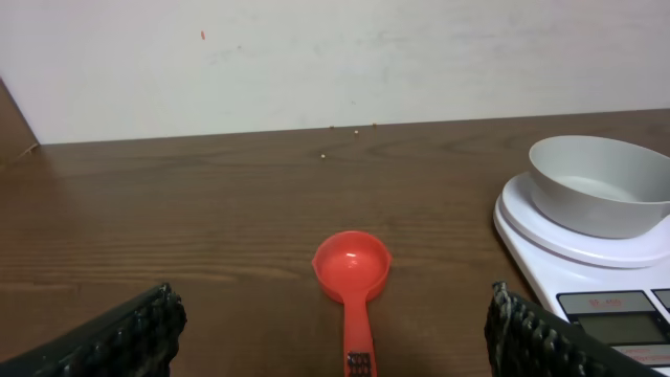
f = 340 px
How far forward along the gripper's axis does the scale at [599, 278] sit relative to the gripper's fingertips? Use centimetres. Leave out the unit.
13.6
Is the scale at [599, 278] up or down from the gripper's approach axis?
down
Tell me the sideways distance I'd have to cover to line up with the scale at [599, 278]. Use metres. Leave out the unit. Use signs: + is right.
0.205
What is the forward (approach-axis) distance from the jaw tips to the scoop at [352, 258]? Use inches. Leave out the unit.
7.0
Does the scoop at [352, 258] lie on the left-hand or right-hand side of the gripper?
right
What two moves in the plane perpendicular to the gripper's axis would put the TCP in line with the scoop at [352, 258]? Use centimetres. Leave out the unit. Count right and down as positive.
(1.3, 12.0)
